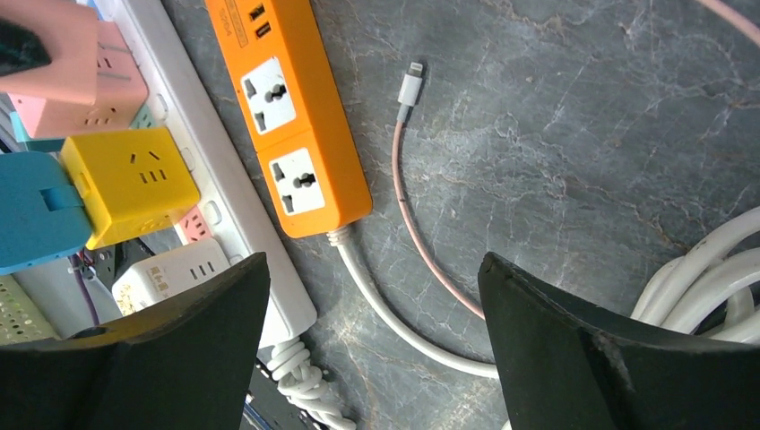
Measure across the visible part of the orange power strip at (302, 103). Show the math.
Actual span ≈ 5.7 cm
Edge pixels: (246, 122), (337, 92)
Apparent span = √((337 − 246)² + (122 − 92)²) = 96 px
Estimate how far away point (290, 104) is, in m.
0.206
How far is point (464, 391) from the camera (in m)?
0.234
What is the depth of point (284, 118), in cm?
21.1
